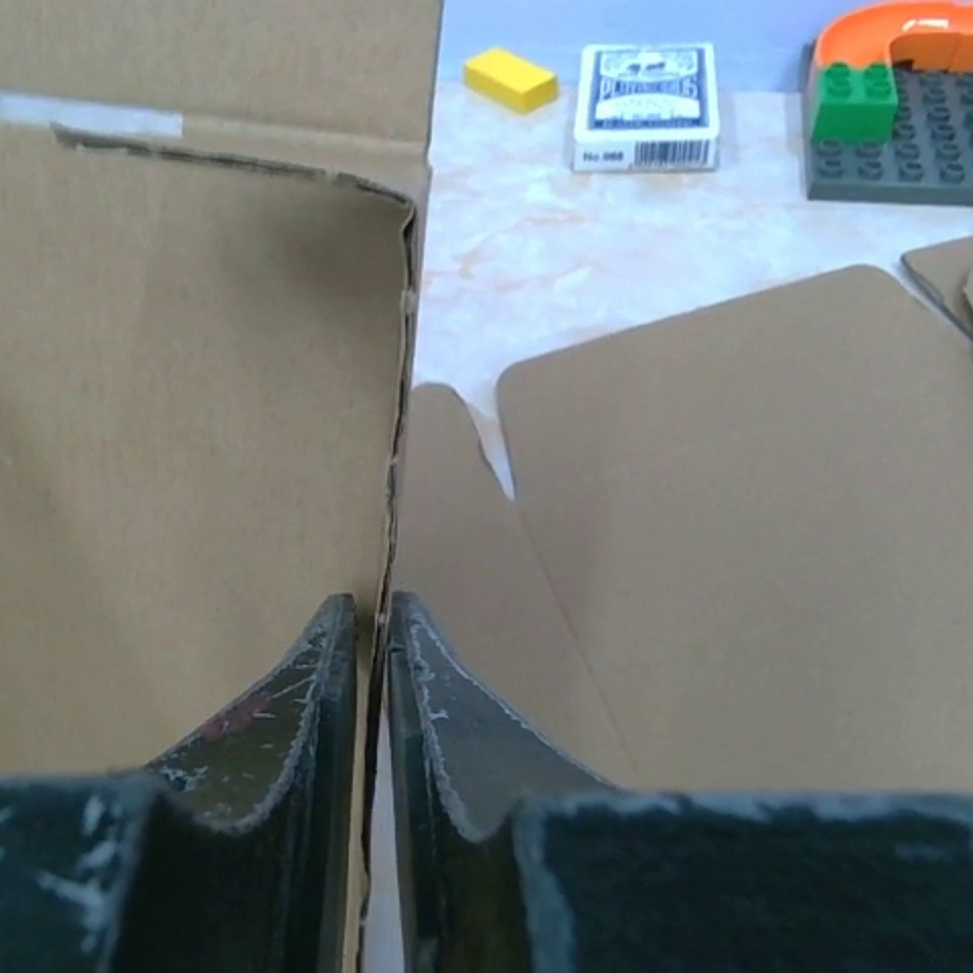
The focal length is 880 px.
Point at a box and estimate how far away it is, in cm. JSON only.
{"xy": [645, 130], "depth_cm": 40.5}
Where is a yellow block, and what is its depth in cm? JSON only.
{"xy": [501, 76], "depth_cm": 46.7}
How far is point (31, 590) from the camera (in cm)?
18.4
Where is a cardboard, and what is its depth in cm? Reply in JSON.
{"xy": [781, 501], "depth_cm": 28.7}
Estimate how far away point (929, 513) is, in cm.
27.6
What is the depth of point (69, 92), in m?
0.143
